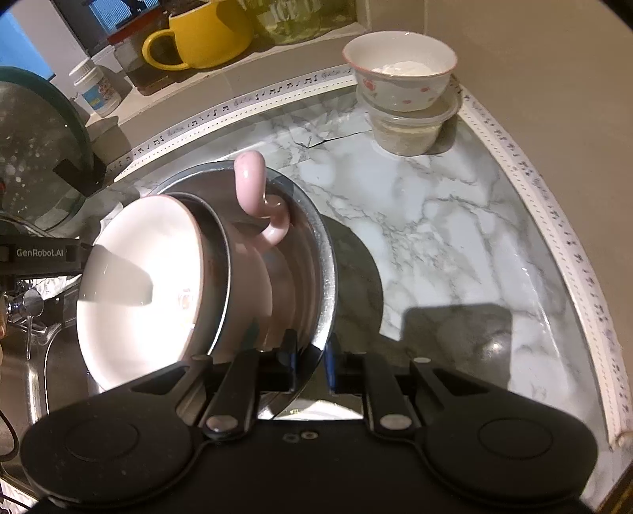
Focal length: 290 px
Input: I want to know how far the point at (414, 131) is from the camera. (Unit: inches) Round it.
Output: 11 in
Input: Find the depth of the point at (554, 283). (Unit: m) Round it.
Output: 0.20 m
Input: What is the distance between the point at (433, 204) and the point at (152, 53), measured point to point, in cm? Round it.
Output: 36 cm
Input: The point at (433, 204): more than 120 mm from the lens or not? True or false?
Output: true
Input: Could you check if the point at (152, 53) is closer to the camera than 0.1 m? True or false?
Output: false
